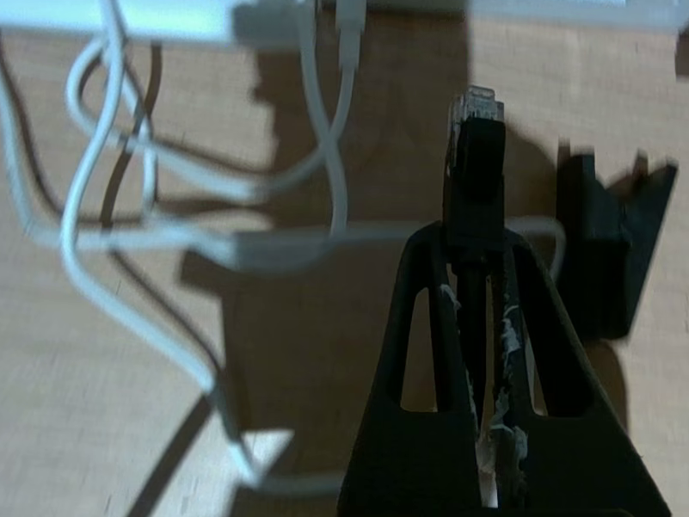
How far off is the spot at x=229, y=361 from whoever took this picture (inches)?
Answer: about 6.9 in
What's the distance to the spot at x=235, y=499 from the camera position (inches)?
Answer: about 6.7 in
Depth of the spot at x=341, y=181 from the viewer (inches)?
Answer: about 6.9 in
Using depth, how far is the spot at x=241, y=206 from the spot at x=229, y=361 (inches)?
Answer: about 1.9 in
